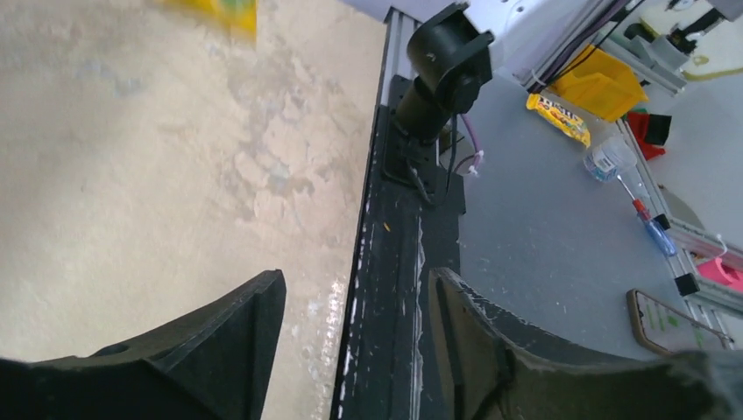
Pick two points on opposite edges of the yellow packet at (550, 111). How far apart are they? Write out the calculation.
Real span ≈ 13.6 cm
Edges: (528, 96), (589, 137)
Span in pixels = √((589 − 528)² + (137 − 96)²) = 73 px
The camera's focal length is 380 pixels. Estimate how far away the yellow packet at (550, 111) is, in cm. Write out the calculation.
Depth = focal length × real span / span in pixels = 380 × 13.6 / 73 = 70.8 cm
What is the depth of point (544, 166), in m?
0.587
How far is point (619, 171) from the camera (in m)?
0.620
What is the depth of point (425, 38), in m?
0.385
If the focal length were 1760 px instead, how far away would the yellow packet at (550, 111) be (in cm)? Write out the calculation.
Depth = focal length × real span / span in pixels = 1760 × 13.6 / 73 = 327.9 cm
